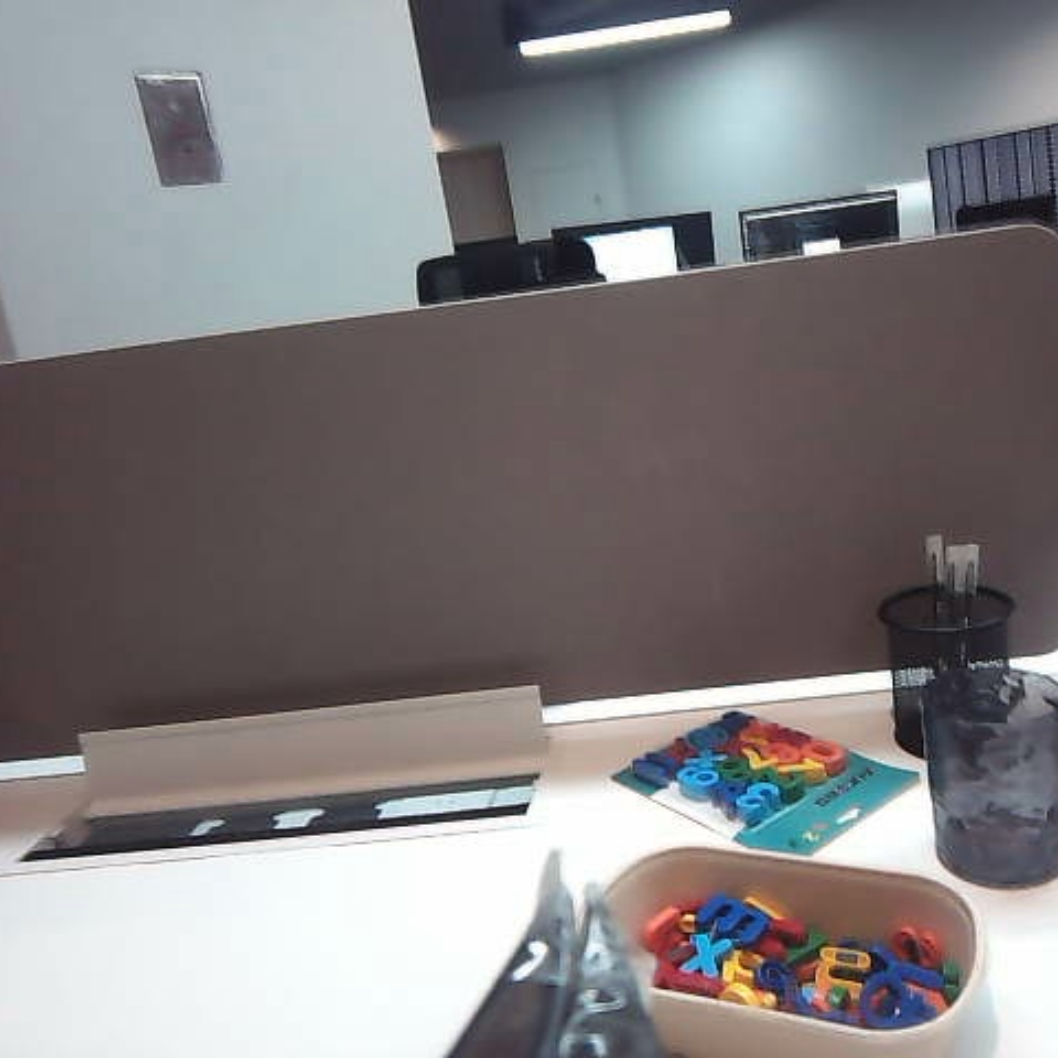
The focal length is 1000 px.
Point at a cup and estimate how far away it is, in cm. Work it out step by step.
Position in the image: (995, 721)
Edges: (1019, 671), (1019, 884)
Size in the image = 884 − 671 = 213 px
True size ≈ 11.4 cm
Distance = focal length × true size ÷ size in the image = 1000 × 11.4 ÷ 213 = 53.5 cm
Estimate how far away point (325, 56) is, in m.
2.302
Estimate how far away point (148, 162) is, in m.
2.060
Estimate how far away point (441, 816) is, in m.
0.699
